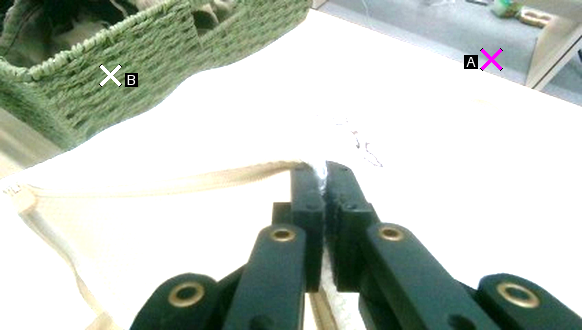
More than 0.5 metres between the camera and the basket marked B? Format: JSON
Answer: {"value": false}
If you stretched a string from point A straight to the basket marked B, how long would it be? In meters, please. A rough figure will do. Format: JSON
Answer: {"value_m": 1.72}
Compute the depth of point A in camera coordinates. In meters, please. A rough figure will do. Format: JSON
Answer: {"value_m": 1.45}
